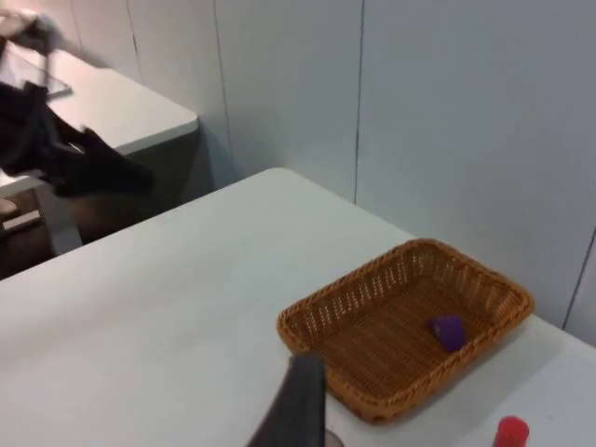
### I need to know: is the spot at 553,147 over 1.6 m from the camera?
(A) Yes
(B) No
(B)

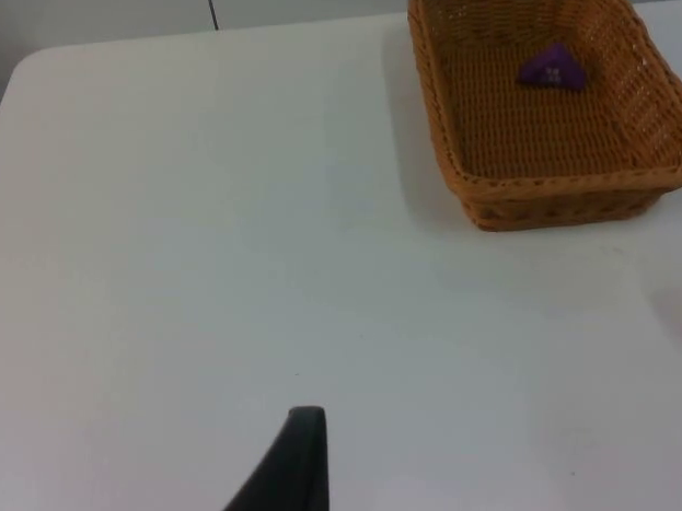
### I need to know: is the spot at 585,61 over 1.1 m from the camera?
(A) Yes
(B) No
(B)

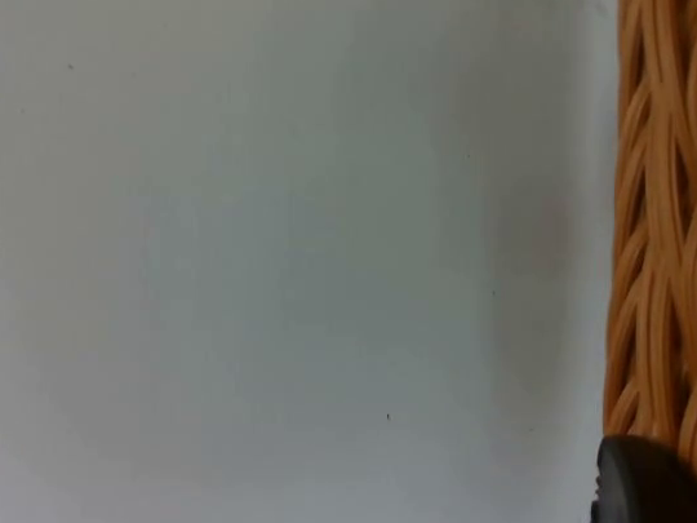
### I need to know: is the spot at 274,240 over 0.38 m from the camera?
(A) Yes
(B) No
(B)

